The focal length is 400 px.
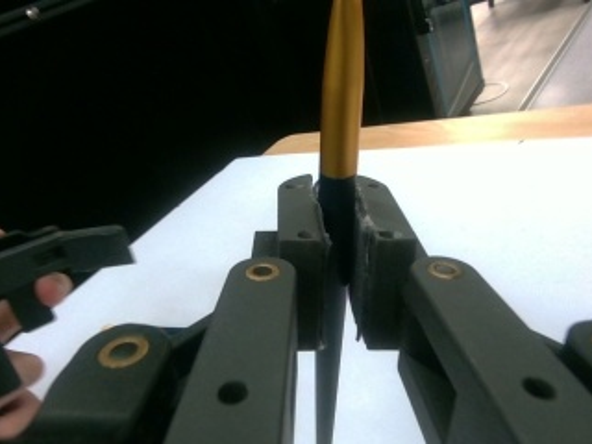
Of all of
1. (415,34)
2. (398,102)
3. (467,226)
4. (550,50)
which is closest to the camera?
(467,226)

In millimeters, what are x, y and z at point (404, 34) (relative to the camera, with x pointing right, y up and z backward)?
(356, 618, -1313)

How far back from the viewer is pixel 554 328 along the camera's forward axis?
0.650 feet

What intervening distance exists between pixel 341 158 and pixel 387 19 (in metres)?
1.375

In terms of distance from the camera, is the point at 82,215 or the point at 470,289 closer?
the point at 470,289

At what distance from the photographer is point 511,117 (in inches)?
16.56

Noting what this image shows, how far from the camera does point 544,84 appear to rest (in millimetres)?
1842

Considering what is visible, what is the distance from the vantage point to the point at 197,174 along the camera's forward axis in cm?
130.2

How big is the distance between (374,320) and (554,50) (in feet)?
8.514

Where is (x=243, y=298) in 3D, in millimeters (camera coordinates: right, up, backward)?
(-9, -13, -67)

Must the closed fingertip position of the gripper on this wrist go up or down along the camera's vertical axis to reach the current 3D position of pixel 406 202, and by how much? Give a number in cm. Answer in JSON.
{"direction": "up", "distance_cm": 2.3}

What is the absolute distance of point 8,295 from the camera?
8.55 inches

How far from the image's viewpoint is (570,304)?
0.671 feet

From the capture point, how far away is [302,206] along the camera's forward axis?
0.315 ft

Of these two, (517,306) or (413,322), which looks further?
(517,306)

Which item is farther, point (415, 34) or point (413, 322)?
point (415, 34)

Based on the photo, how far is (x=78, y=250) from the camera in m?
0.230

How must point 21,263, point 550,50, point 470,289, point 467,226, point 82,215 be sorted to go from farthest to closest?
point 550,50 → point 82,215 → point 467,226 → point 21,263 → point 470,289

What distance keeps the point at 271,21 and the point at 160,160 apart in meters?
0.593

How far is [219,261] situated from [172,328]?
3.13 inches

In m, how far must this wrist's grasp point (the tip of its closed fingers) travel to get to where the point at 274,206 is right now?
0.322

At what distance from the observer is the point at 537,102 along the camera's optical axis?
1733 mm

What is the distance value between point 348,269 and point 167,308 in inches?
11.54

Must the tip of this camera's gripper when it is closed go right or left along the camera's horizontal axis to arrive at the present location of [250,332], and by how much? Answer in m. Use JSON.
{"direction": "left", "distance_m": 0.017}

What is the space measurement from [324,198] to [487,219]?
0.223 m

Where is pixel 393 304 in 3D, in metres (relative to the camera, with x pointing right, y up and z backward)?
(0.020, -0.017, -0.082)

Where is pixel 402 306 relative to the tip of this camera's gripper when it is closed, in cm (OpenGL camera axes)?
(1.1, -1.1, 3.1)
